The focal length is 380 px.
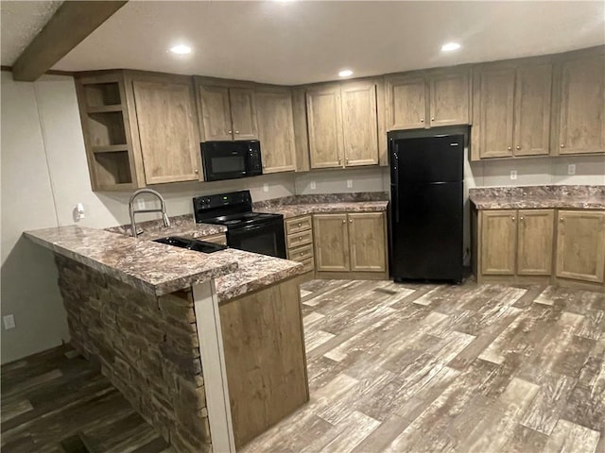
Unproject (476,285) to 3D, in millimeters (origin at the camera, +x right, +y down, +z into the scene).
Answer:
(1880, 637, 4121)

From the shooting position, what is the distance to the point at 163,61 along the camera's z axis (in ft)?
10.2

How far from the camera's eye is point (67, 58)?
2844mm

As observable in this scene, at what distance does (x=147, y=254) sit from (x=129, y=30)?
1441 mm

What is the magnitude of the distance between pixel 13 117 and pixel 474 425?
3.84 metres

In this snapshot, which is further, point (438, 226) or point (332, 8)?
point (438, 226)

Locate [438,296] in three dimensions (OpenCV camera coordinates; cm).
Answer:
(138, 72, 389)

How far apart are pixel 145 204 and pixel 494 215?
3.53 metres

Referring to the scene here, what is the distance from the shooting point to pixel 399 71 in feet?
13.8

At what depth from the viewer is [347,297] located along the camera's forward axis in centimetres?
404

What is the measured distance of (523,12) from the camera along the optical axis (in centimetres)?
251

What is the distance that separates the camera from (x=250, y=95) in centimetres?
420

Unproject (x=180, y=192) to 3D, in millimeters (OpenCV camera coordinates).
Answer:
(-1295, -365, 4043)

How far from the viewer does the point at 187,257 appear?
1846 millimetres

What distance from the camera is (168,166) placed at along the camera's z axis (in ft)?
11.8

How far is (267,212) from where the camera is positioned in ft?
15.0

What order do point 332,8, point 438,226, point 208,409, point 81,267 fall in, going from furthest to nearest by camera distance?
point 438,226 → point 81,267 → point 332,8 → point 208,409

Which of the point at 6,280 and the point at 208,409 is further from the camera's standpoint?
the point at 6,280

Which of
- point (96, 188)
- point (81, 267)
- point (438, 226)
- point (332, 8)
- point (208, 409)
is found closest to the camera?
point (208, 409)

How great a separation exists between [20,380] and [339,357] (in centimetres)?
239

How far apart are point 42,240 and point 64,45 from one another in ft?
4.31

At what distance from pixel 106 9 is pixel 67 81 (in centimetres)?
177
